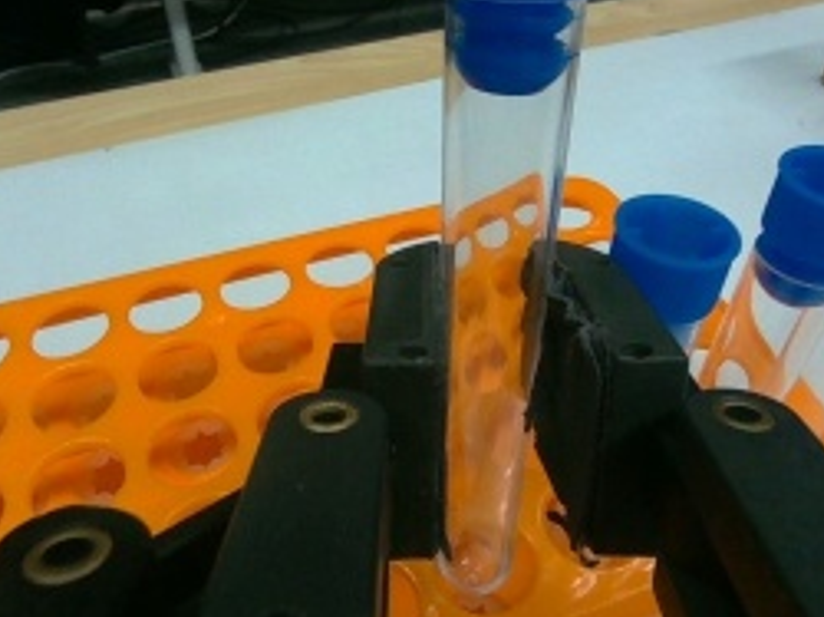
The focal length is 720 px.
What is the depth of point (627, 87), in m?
0.369
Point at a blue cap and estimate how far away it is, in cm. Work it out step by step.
Location: (674, 245)
Edge pixels: (617, 234), (723, 280)
Size in the image = sqrt((723 - 617)^2 + (280 - 234)^2) = 116 px
True size ≈ 1.2 cm
Depth = focal length * true size / size in the image = 720 * 1.2 / 116 = 7.4 cm
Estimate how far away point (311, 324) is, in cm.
17.4
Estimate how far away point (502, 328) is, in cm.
7.9
